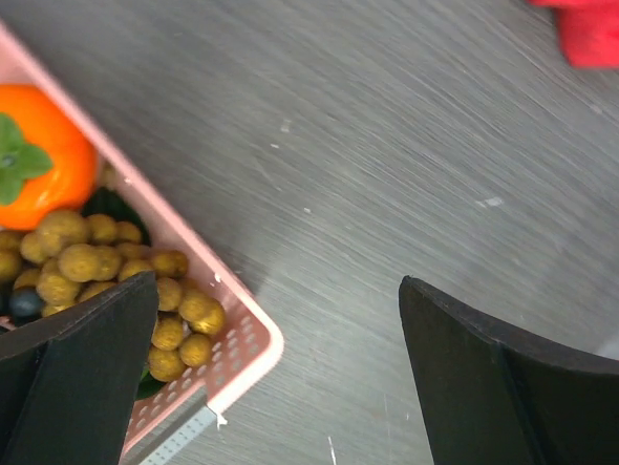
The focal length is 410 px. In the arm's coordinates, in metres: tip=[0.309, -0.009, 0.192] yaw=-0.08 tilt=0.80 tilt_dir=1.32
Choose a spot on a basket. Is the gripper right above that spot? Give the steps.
Basket: at (252, 334)
Spot straight below the gripper: (239, 234)
Offset right in the image ≈ 0.005 m
Offset up in the image ≈ -0.063 m
Image right, in the arm's axes = (cos(yaw), sin(yaw)) = (cos(-0.08), sin(-0.08)) = (0.997, -0.080)
Image up, in the arm's axes = (-sin(yaw), cos(yaw)) = (0.080, 0.997)
Move = offset right × image right + offset up × image up = 0.005 × (0.997, -0.080) + (-0.063) × (0.080, 0.997) = (0.000, -0.063) m
New position = tip + move = (0.309, -0.009) + (0.000, -0.063) = (0.309, -0.072) m
Distance to move = √(0.000² + (-0.063)²) = 0.063 m
Lined up (within 0.02 m)? 0.063 ≥ 0.02, so no
